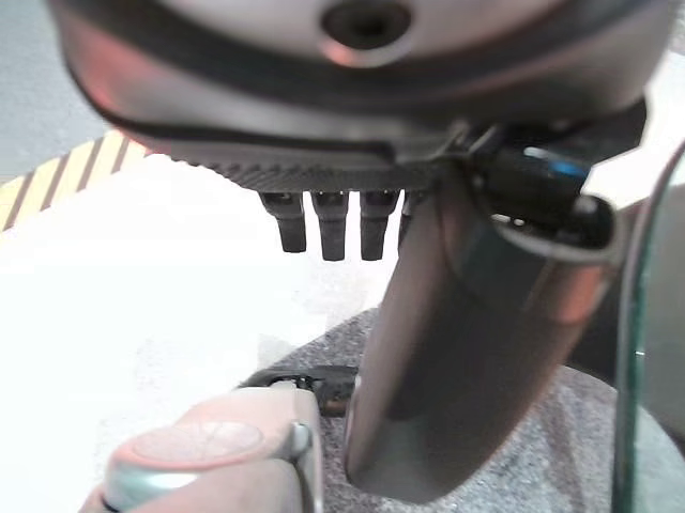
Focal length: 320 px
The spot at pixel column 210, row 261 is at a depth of 0.52 m.
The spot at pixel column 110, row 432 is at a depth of 0.44 m.
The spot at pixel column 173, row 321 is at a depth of 0.50 m.
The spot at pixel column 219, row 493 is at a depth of 0.13 m.
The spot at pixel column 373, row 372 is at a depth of 0.07 m.
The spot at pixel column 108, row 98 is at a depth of 0.05 m.
